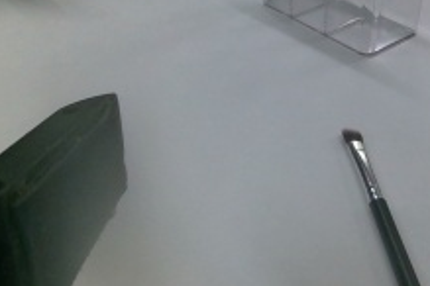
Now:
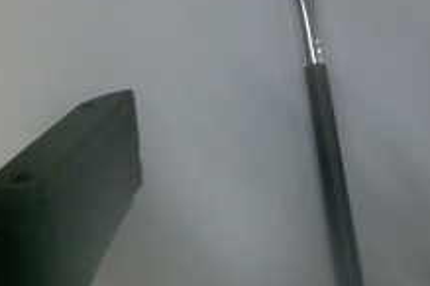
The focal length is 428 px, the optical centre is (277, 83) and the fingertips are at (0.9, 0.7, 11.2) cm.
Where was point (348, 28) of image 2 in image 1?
[397, 178]
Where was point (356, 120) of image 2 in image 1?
[418, 242]
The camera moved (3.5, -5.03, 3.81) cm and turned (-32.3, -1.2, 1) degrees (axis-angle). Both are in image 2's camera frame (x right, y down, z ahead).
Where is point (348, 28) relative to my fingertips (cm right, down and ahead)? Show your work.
Match in image 1: (397, 178)
Lens distortion: small
With the camera's turn undone = (397, 178) rotated by (32.3, 1.2, -1) degrees = (411, -74)
Shift in y = -74 - 28 = -102 px
Pixels from centre = -74 - 83 = -157 px
Depth = (focal length * move down - pixels from centre * move ahead) / shift = (428 * (-5.03) - (-157) * 3.81) / (-102) = (-2152.84 - (-598.17)) / (-102) = -1554.67 / (-102) = 15.2 cm
Right of the camera = (x - centre x) * depth / focal length = (348 - 277) * 15.2 / 428 = 2.5 cm
Down from the camera = (y - centre y) * depth / focal length = (28 - 83) * 15.2 / 428 = -2.0 cm
Offset = (right, down, depth) - fingertips = (2.5, -2.0, 15.2) - (0.9, 0.7, 11.2) = (1.6, -2.7, 4.0) cm
Between the fingers? no
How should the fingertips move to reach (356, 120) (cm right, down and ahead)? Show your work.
Match in image 1: (418, 242)
Lens distortion: small
With the camera's turn undone = (418, 242) rotated by (32.3, 1.2, -1) degrees = (423, -10)
Shift in y = -10 - 120 = -130 px
Pixels from centre = -10 - 83 = -93 px
Depth = (focal length * move down - pixels from centre * move ahead) / shift = (428 * (-5.03) - (-93) * 3.81) / (-130) = (-2152.84 - (-354.33)) / (-130) = -1798.51 / (-130) = 13.8 cm
Right of the camera = (x - centre x) * depth / focal length = (356 - 277) * 13.8 / 428 = 2.5 cm
Down from the camera = (y - centre y) * depth / focal length = (120 - 83) * 13.8 / 428 = 1.2 cm
Offset = (right, down, depth) - fingertips = (2.5, 1.2, 13.8) - (0.9, 0.7, 11.2) = (1.6, 0.5, 2.6) cm
Between the fingers? no
